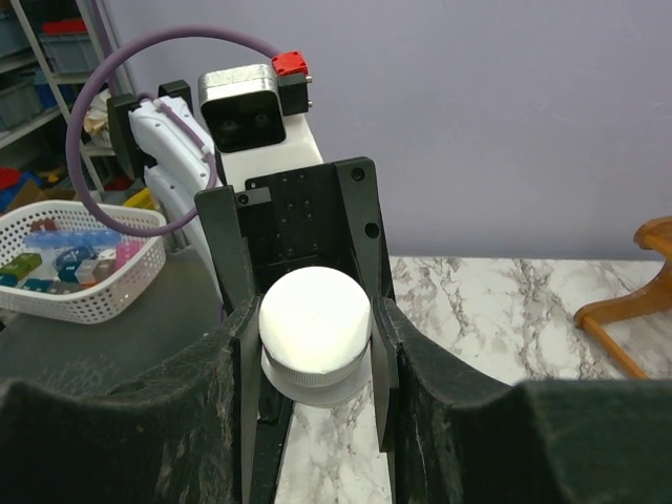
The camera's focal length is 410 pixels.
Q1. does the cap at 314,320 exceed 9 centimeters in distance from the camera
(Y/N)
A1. Y

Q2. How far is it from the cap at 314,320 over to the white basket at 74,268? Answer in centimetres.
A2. 71.5 centimeters

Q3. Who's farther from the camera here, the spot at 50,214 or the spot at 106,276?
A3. The spot at 50,214

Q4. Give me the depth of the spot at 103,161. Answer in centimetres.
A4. 256.6 centimeters

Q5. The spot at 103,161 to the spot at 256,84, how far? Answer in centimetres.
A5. 279.8 centimeters

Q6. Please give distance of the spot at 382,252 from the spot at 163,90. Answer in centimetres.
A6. 38.8 centimeters

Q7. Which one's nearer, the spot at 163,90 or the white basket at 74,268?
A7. The spot at 163,90

